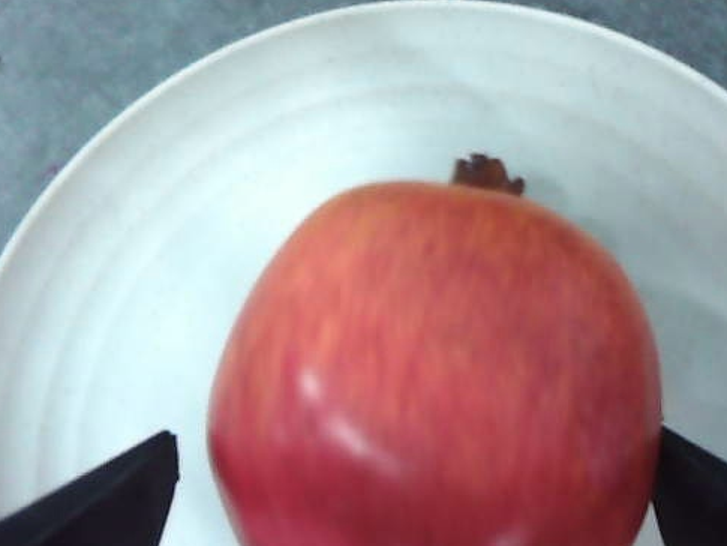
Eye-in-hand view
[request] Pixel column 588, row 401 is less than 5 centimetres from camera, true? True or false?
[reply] false
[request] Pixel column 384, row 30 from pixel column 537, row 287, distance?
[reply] about 9.2 centimetres
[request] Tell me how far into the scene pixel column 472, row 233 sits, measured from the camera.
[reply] about 10.0 centimetres
